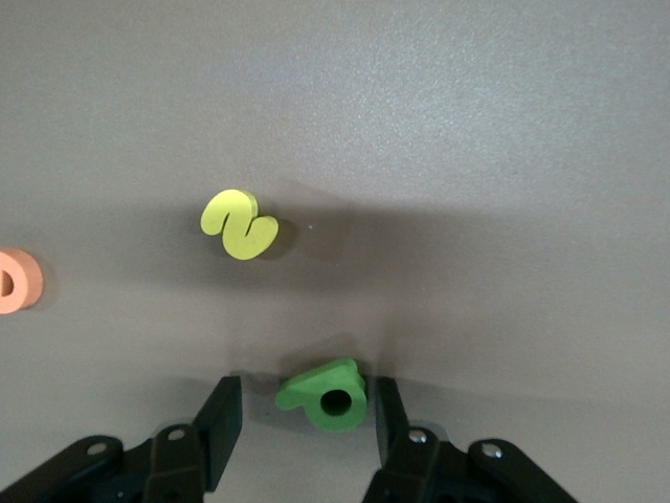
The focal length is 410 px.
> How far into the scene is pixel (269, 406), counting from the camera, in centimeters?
About 16.0 cm
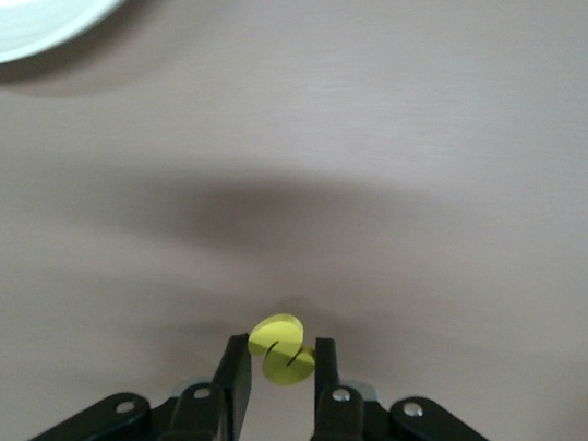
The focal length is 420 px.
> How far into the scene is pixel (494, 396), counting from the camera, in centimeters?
About 20.5 cm
